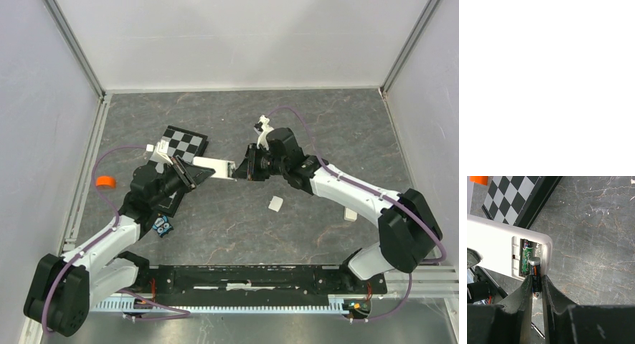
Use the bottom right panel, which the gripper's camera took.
Question: Report the distance the white remote control at (489, 243) lies ahead of the fingertips along the gripper's heading. Report lengths in centimetres. Roughly is fine.
Answer: 2 centimetres

Question: distance left right from fingers to the white remote control at (489, 243)?
[A] 5 centimetres to the left
[B] 5 centimetres to the right
Answer: A

